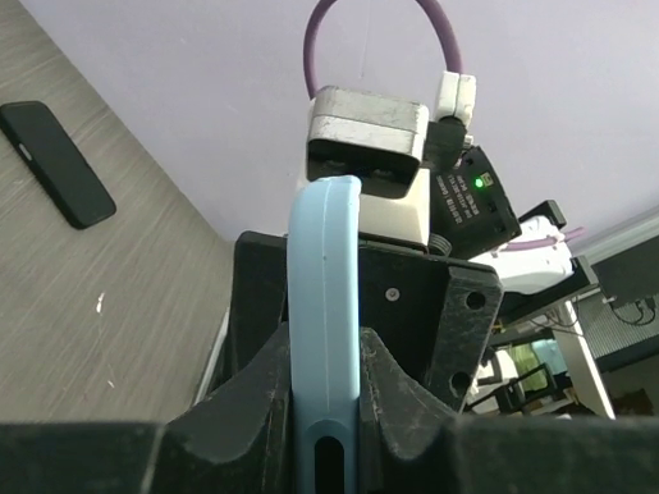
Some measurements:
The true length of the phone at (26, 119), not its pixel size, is 152 millimeters.
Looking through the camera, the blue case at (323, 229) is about 95 millimeters away.
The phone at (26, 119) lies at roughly 591 millimeters from the camera.
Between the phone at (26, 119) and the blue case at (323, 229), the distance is 613 millimeters.
